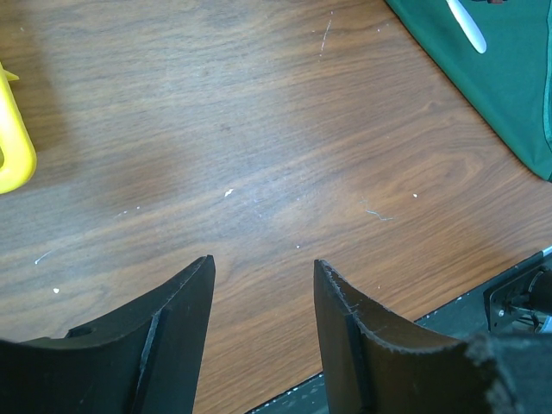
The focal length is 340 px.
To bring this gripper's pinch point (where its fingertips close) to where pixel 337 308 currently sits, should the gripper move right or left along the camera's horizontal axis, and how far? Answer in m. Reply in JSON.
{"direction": "right", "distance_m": 0.023}

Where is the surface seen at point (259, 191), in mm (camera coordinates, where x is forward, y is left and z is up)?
(302, 20, 16)

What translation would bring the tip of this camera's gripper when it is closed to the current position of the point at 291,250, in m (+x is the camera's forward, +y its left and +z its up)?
(0.180, -0.018, -0.015)

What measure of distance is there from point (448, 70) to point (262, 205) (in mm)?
247

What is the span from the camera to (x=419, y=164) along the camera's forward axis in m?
0.371

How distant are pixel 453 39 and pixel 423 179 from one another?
0.149 metres

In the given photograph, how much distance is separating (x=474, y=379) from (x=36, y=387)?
53mm

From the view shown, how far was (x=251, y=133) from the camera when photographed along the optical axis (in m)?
0.288

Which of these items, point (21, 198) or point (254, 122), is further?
point (254, 122)

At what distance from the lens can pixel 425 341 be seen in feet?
0.210

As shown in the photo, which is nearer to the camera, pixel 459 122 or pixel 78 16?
pixel 78 16

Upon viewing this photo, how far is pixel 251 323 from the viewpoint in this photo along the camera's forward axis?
0.327 metres

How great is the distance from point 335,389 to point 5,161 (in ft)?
0.642

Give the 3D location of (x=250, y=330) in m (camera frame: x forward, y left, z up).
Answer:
(0.328, 0.030, -0.118)

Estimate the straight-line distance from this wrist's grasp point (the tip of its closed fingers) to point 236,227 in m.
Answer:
0.156

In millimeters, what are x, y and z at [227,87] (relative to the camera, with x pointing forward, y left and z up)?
(272, 44, 99)

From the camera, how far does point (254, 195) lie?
0.987 ft

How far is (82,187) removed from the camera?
0.245 meters

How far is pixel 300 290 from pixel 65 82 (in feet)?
0.866

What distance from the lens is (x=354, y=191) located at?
34.4 centimetres

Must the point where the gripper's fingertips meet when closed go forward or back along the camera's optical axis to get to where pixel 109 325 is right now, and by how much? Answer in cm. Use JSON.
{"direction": "back", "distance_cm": 7.3}

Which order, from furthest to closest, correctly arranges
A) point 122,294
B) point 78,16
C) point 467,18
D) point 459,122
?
point 459,122, point 467,18, point 122,294, point 78,16

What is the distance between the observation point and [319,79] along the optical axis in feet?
0.993

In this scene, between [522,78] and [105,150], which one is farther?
[522,78]

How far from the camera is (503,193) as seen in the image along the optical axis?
440mm

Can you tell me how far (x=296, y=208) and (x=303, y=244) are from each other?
0.125 ft

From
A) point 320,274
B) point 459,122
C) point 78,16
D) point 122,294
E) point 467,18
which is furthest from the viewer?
point 459,122
